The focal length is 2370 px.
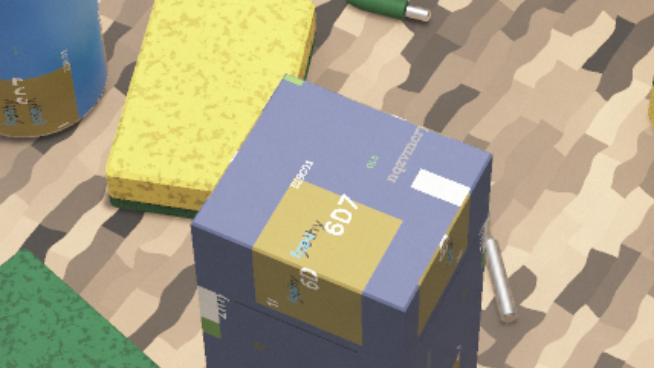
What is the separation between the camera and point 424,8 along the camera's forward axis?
3.388ft

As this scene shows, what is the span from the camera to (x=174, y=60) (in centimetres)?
99.5

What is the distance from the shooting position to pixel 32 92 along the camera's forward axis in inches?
38.38

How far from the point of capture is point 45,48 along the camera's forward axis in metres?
0.955

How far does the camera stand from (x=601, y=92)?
1.014 meters
